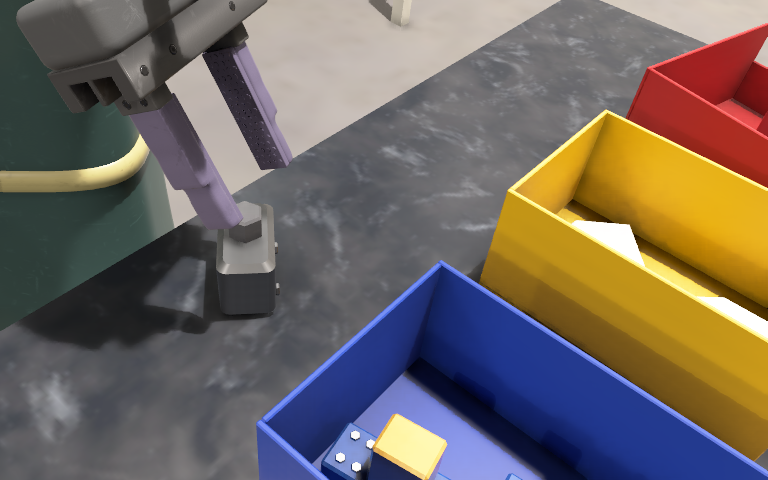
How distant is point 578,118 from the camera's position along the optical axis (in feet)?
2.017

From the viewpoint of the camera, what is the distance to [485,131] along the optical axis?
58.4 cm

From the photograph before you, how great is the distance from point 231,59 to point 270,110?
0.036m

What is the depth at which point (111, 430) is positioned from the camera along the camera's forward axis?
1.150 ft

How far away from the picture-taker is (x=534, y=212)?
38.8cm

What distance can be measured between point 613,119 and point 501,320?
20.8 centimetres

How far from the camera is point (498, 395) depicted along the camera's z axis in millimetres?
370

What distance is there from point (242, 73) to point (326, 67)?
6.372ft

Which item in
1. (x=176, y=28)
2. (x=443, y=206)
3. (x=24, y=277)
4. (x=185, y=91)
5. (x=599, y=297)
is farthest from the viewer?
(x=185, y=91)

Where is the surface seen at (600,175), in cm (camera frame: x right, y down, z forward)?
(16.2, -4.8, 49.6)

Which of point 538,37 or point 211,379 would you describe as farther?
point 538,37

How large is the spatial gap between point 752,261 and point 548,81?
0.282 m

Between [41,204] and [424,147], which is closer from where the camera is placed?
[424,147]

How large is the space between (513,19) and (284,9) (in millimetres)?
900

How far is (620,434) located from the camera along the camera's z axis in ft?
1.056

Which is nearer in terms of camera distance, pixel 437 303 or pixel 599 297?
pixel 437 303

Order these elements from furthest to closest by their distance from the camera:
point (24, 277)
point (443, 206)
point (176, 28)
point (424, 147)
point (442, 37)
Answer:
point (442, 37) > point (24, 277) > point (424, 147) > point (443, 206) > point (176, 28)

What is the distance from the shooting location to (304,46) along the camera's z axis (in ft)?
7.592

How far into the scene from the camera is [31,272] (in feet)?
2.586

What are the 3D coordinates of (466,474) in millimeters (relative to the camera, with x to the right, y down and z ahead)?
(44, 124, 351)

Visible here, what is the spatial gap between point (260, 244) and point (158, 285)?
8.0 centimetres

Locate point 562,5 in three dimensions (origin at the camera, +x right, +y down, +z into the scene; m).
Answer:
(0.212, -0.278, 0.787)

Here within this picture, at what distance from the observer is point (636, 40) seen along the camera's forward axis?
0.742 m
